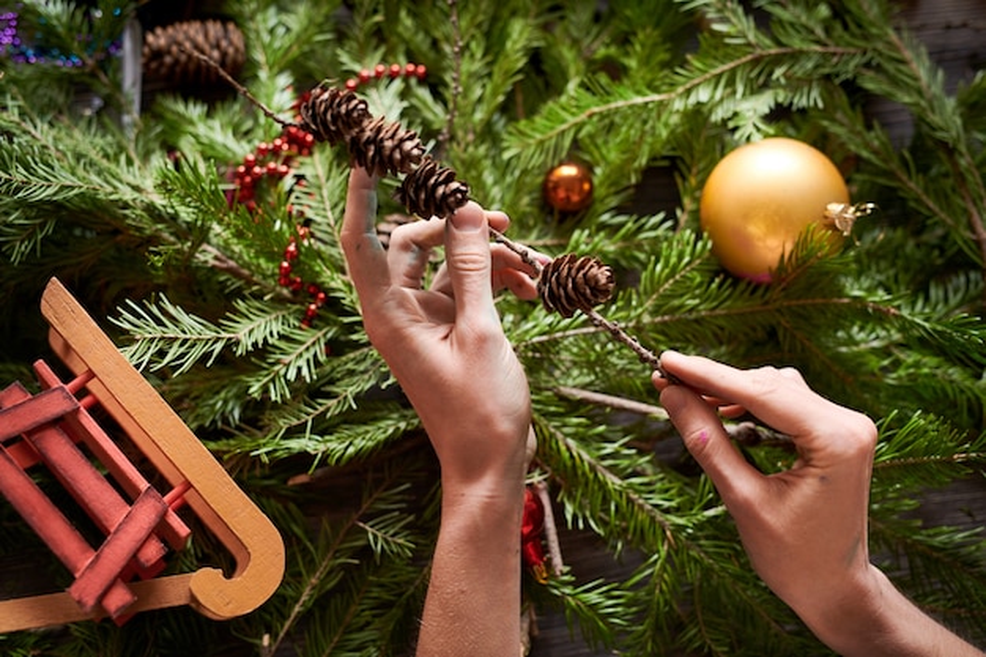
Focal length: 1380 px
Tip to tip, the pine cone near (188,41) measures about 6 centimeters.
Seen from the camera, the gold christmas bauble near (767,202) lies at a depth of 78 centimeters.
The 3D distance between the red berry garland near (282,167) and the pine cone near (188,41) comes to 13 centimeters.
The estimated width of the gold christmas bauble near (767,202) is 8 centimeters.
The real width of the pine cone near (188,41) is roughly 4 centimeters.
